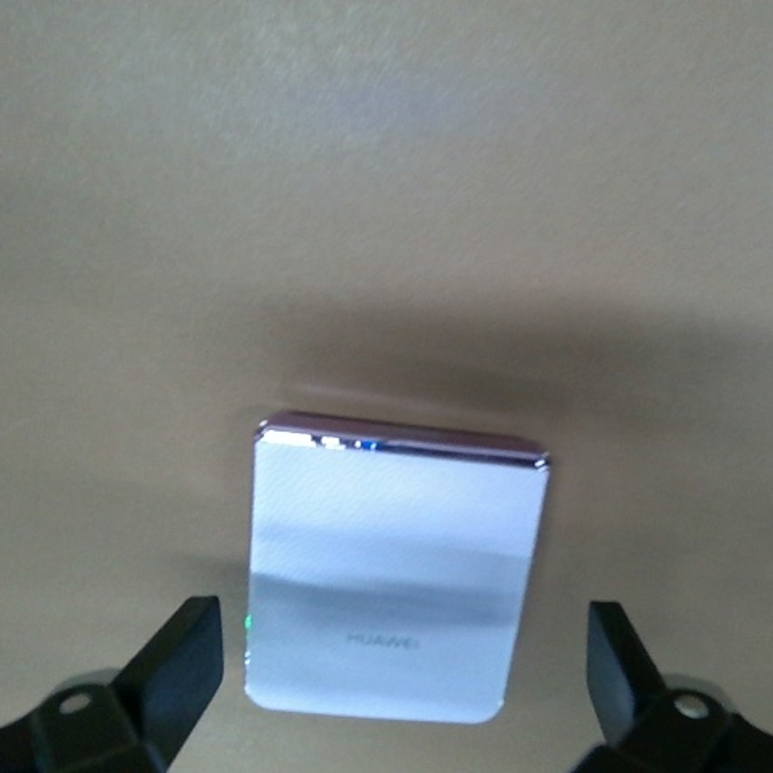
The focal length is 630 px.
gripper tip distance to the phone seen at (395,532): 2.4 centimetres.
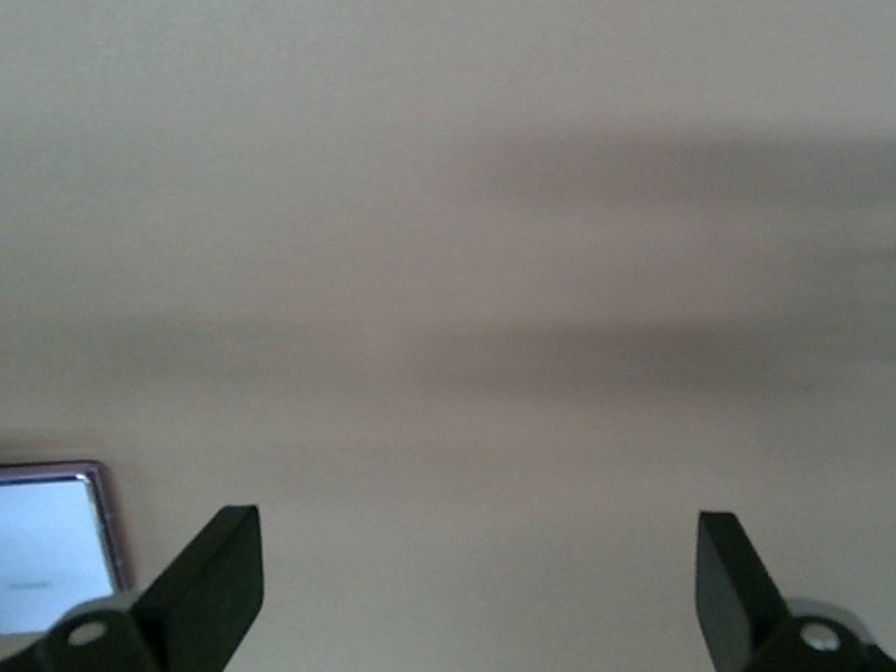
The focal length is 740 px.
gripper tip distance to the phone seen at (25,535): 30.1 centimetres.
